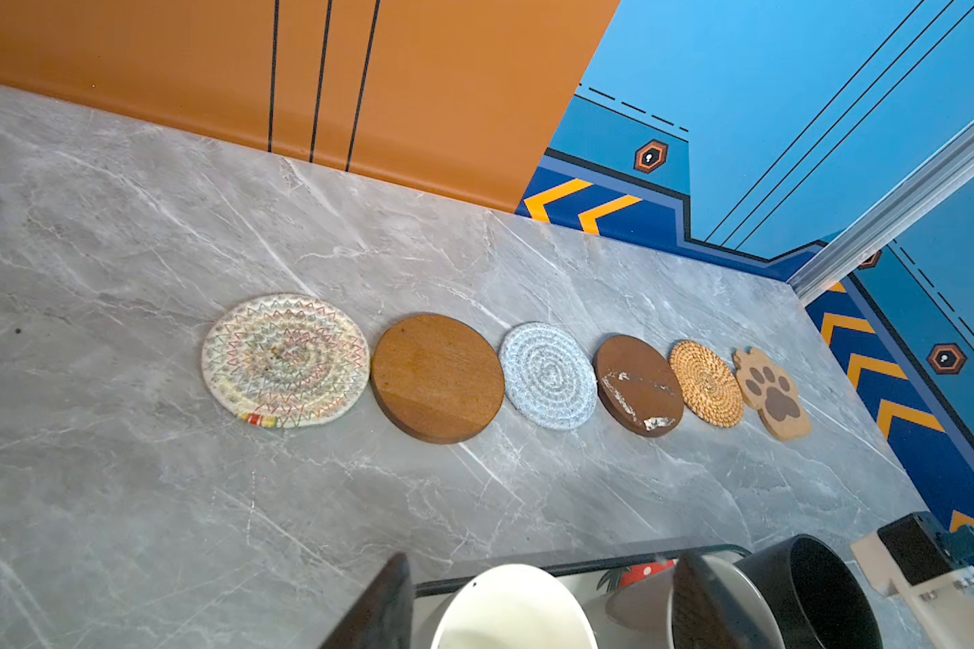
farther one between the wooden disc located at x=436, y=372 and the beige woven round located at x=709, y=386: beige woven round
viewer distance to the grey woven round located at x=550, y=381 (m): 0.430
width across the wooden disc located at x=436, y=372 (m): 0.108
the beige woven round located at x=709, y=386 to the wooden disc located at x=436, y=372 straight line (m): 0.328
